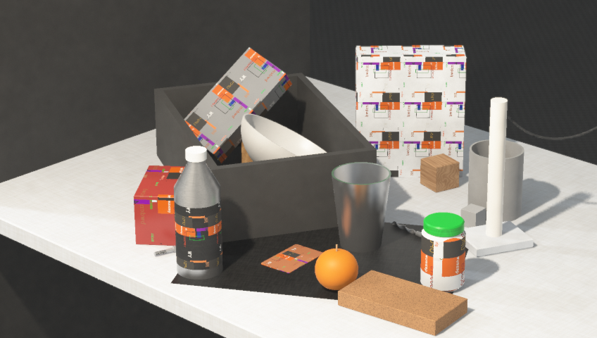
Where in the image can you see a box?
[235, 101]

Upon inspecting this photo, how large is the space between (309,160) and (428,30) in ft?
10.829

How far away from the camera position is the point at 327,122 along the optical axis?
110.05 inches

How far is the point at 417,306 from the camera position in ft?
7.653

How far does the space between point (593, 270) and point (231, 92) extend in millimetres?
683

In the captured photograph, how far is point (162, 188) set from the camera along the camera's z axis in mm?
2578

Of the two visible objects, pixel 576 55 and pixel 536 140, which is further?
pixel 576 55

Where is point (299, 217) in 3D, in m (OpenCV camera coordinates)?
(0.002, 0.075, 2.610)

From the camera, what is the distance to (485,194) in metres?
2.633

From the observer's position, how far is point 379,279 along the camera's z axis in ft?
7.916

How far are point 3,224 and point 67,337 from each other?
402mm

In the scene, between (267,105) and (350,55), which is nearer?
(267,105)

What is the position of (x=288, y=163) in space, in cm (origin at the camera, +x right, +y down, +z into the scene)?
(-1.5, -0.9, 257.1)

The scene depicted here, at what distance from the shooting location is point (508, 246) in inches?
100.10

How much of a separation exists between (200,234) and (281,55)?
854mm

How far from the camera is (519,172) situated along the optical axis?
103.63 inches

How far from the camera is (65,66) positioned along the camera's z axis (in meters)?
2.847

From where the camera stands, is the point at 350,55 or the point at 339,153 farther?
the point at 350,55

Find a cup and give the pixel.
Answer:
(360, 204)
